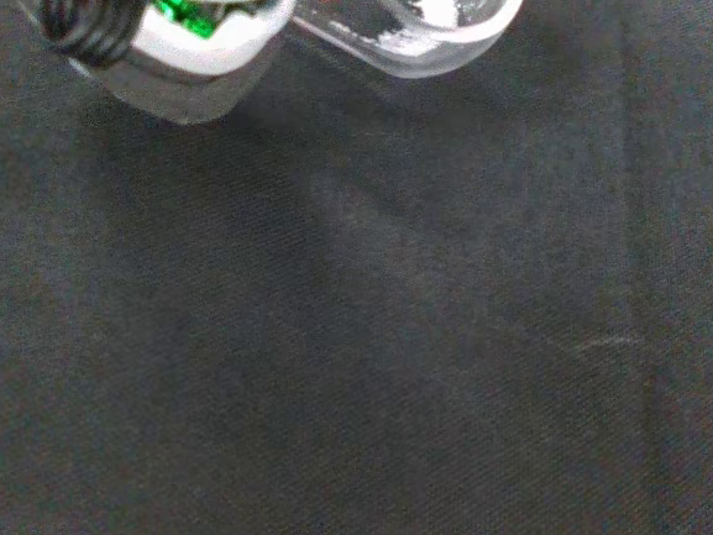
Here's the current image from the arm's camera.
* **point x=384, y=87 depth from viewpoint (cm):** 14.2
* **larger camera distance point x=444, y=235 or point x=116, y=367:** point x=444, y=235
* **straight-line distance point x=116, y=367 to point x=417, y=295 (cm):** 4.9
